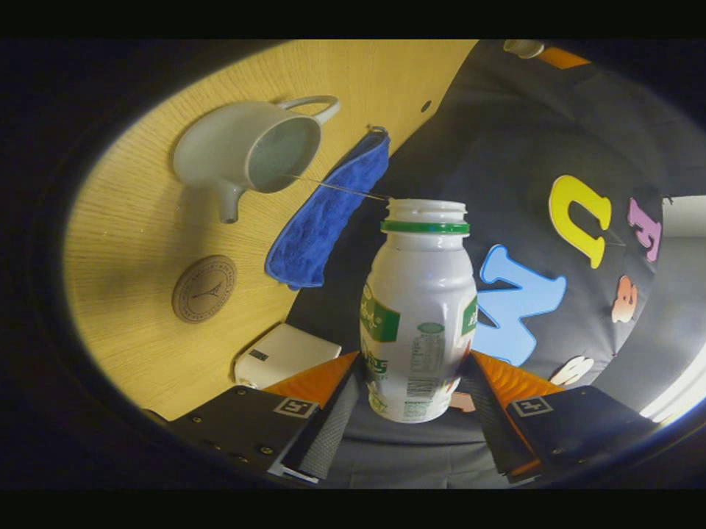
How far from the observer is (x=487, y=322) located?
45.3 cm

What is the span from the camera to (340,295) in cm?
50.5

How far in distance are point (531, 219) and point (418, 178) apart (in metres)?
0.32

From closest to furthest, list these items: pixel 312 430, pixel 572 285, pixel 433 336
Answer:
pixel 312 430, pixel 433 336, pixel 572 285

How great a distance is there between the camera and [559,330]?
392 mm

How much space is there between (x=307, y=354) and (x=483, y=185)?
0.60m

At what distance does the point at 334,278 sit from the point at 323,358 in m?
0.20

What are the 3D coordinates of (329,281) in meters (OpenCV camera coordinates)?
(-0.055, 0.044, 0.507)

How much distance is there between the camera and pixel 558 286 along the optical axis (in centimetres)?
39.6

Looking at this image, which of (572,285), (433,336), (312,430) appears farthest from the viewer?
(572,285)

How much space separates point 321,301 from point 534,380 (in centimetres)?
47.4

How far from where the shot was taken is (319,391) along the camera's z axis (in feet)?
0.29

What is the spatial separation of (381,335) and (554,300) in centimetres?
60.5

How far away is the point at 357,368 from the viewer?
121mm

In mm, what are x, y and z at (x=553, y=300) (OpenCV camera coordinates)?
(529, 101, 402)

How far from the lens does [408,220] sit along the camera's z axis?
93 millimetres

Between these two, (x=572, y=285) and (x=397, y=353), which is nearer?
(x=397, y=353)

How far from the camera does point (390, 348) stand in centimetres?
10.0

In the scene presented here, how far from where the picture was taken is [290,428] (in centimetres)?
5.2

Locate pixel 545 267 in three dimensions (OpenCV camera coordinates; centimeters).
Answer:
(48.7, -0.3, 41.1)

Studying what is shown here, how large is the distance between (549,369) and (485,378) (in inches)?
27.08

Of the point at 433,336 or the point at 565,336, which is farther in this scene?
the point at 565,336

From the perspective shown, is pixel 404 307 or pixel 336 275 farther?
pixel 336 275
